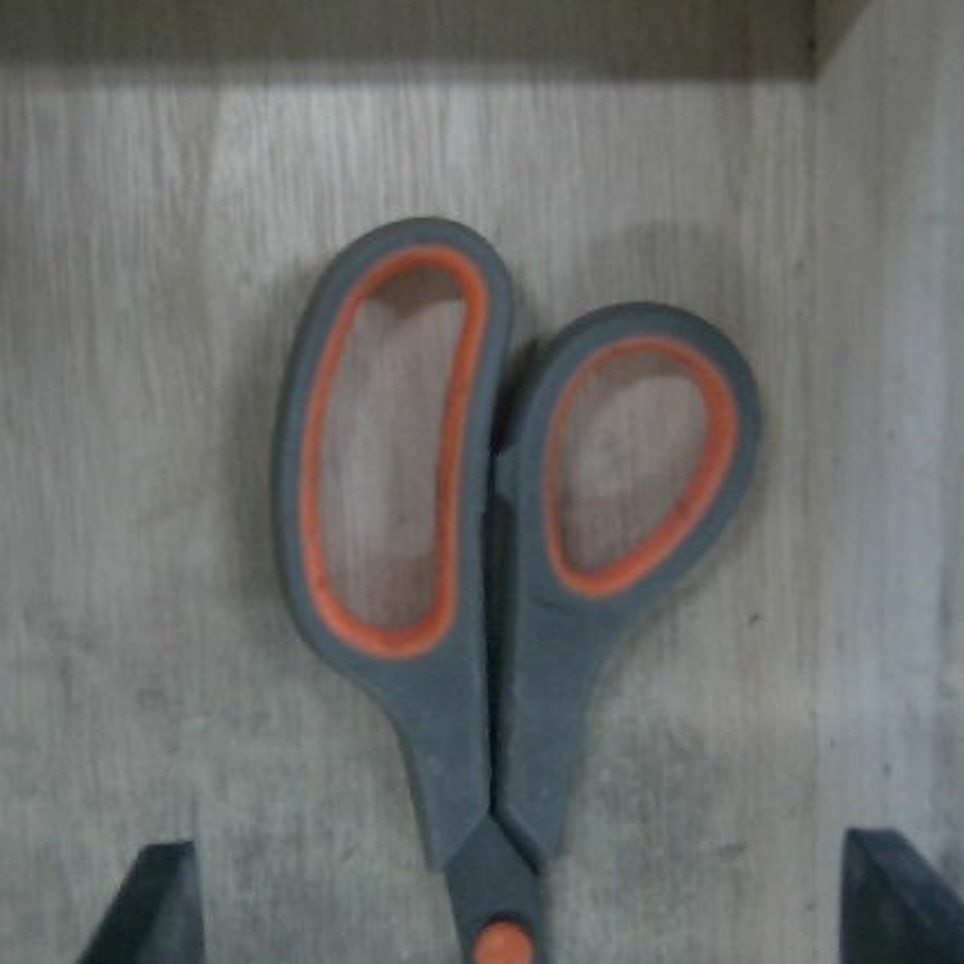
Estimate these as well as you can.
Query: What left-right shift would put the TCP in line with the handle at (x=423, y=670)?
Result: 0.6 inches left
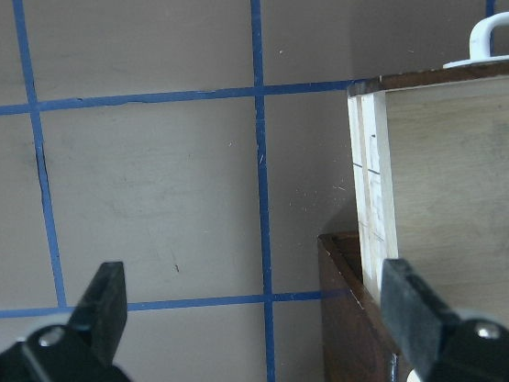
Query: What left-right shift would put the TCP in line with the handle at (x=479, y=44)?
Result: 6.5 inches right
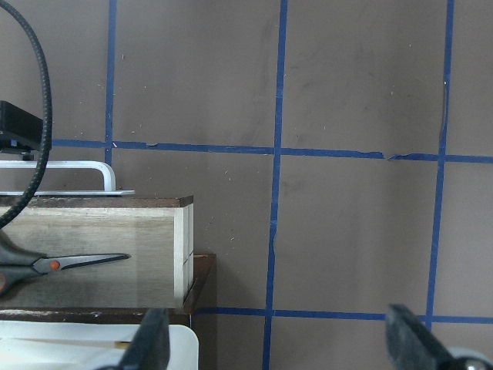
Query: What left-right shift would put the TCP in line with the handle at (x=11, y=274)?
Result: 10.6 inches left
